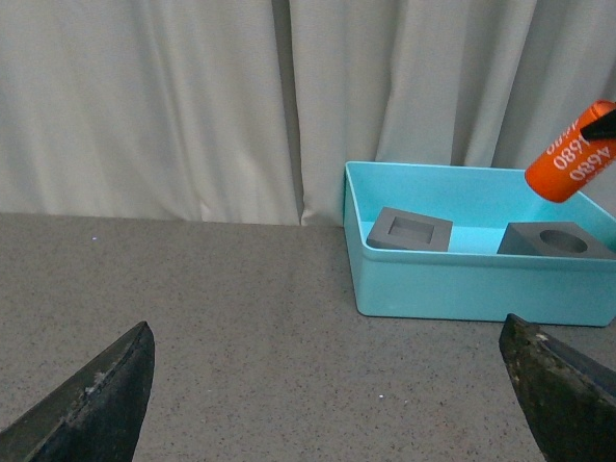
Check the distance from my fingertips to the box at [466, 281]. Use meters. About 0.392 m.
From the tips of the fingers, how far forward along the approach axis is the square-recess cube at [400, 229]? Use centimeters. 39.0 cm from the fingertips.
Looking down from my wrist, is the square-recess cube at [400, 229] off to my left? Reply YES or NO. NO
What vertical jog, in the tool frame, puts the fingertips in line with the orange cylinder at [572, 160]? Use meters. For the arm to point straight at the orange cylinder at [572, 160], its up/down shift in the gripper's frame is 0.047 m down.
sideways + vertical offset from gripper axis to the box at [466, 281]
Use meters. The in-plane displacement from the gripper axis to the box at [466, 281] amounts to 0.189 m to the right and 0.180 m down.
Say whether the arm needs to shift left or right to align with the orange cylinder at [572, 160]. Confirmed: right.
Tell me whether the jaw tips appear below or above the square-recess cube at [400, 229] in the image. The jaw tips appear below the square-recess cube at [400, 229] in the image.
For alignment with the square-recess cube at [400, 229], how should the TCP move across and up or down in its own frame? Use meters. Go 0.139 m to the right and 0.165 m down.
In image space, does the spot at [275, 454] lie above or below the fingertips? In the camera image, the spot at [275, 454] is below the fingertips.
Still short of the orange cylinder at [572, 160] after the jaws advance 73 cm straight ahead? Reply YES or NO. NO
